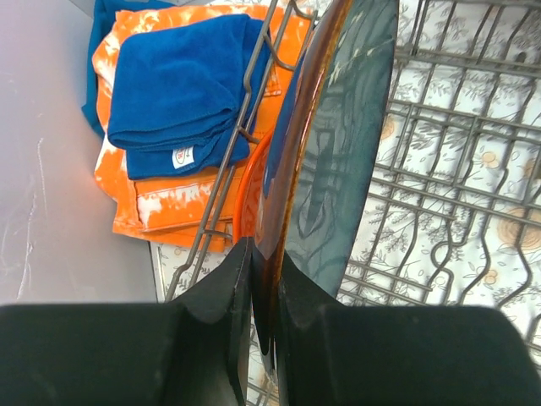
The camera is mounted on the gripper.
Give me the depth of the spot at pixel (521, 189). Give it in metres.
0.296 metres
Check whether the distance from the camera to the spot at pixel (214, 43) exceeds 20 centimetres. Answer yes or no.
Yes
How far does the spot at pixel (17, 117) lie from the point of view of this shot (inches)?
12.5 inches
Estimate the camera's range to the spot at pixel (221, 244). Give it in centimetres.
33.9 centimetres
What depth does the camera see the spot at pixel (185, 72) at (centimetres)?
32.0 centimetres
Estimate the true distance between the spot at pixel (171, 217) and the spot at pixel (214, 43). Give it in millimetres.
178 millimetres
